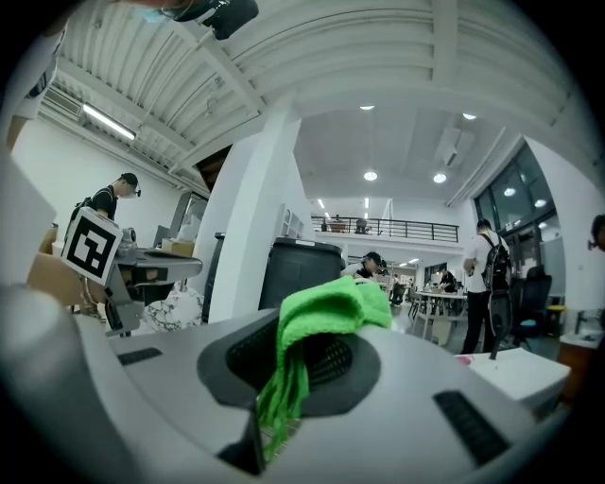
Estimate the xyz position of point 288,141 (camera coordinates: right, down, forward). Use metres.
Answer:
(-0.062, -0.841, 1.059)

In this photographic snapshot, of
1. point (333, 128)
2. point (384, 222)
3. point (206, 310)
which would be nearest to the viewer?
point (206, 310)

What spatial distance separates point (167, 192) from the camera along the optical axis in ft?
9.090

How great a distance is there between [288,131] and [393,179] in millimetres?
5525

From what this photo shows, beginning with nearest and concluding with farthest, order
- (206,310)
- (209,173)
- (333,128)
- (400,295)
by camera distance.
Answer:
(206,310) → (209,173) → (333,128) → (400,295)

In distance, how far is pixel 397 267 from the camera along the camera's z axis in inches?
199.16

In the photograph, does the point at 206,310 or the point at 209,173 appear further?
the point at 209,173

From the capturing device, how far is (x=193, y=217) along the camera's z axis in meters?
1.990

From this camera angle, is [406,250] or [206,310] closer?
[206,310]

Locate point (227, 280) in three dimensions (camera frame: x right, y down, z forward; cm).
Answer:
(-39.6, 22.6, 76.2)

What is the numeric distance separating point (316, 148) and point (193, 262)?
532.7 centimetres

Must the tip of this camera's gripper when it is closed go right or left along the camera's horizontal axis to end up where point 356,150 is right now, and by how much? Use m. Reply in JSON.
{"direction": "right", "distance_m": 1.999}

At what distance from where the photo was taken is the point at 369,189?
219.69 inches

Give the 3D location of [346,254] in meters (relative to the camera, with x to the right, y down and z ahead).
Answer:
(1.965, 0.533, 5.389)

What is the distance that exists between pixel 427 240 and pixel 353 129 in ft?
15.821

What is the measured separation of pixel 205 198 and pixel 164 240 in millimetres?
1067

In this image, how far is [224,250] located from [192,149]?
7.647ft

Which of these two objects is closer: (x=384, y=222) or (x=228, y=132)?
(x=228, y=132)

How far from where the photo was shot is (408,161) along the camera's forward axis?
3709 millimetres

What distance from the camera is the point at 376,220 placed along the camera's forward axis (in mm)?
5488

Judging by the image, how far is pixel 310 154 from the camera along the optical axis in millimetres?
4650

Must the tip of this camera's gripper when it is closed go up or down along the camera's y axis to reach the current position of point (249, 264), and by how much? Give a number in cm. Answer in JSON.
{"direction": "down", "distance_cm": 8.2}

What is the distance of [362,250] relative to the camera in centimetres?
545.7

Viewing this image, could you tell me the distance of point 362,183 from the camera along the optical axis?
5416mm

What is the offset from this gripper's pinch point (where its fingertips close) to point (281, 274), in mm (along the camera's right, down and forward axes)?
(-97, 179, 865)

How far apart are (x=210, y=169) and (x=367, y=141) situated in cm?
437.5

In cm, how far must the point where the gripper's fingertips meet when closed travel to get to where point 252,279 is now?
80.3
